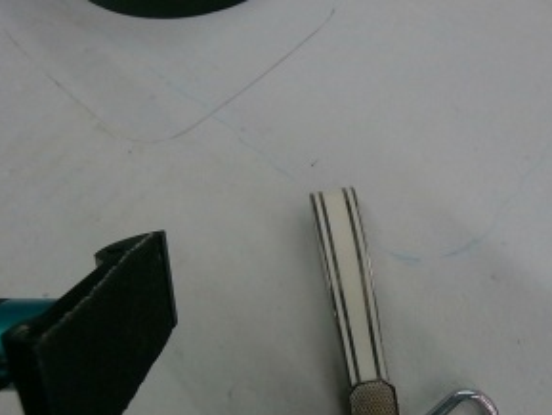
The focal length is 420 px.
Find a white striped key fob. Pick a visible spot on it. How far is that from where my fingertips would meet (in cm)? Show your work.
Where the fingertips would meet: pixel (357, 253), depth ~ 11.2 cm
White striped key fob: pixel (340, 232), depth ~ 16.5 cm
Ahead = object depth - fingertip depth = 16.5 - 11.2 = 5.3 cm
Right of the fingertips ~ -0.2 cm
Down from the fingertips ~ -0.5 cm
Distance = sqrt(ahead**2 + right**2 + down**2) = sqrt(5.3**2 + (-0.2)**2 + (-0.5)**2) = 5.3 cm
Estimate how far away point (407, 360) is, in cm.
15.0
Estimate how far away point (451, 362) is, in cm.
14.9
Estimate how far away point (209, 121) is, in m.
0.194
